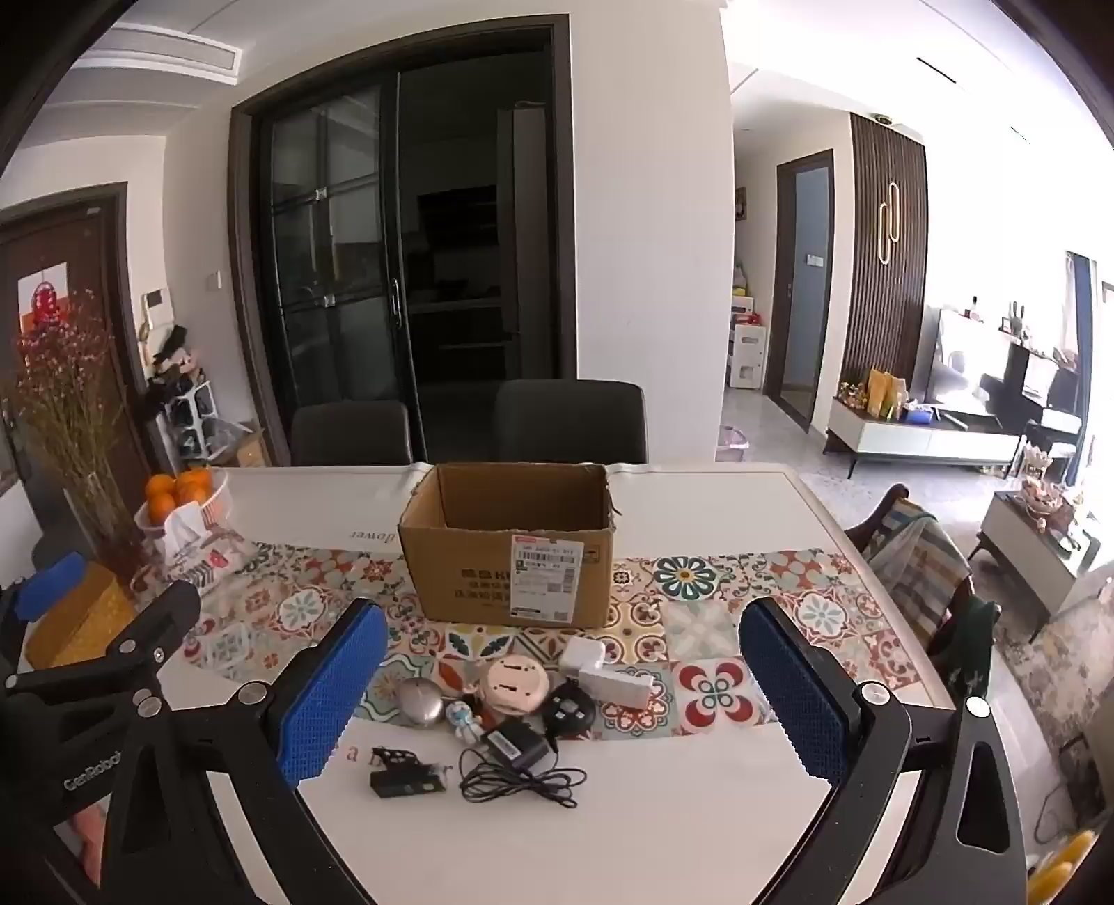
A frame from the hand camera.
The true width of the open cardboard box is 22.8 cm.
Of the table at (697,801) and the open cardboard box, the one sitting further away is the open cardboard box.
Of the black rectangular gadget and the small figurine, the one nearer the lens is the black rectangular gadget.
